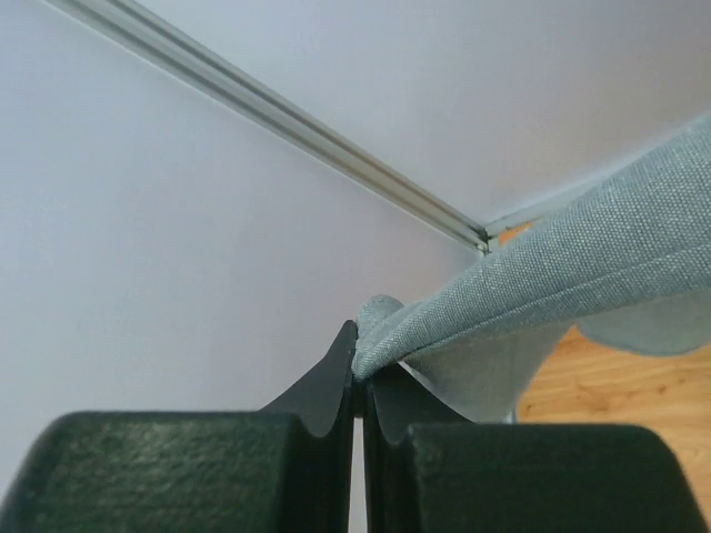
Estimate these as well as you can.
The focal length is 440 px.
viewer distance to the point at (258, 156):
19.3 in.
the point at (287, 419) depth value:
1.3 in.
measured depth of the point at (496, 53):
17.5 in.
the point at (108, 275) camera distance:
13.7 in.
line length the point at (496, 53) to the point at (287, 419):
19.5 in.
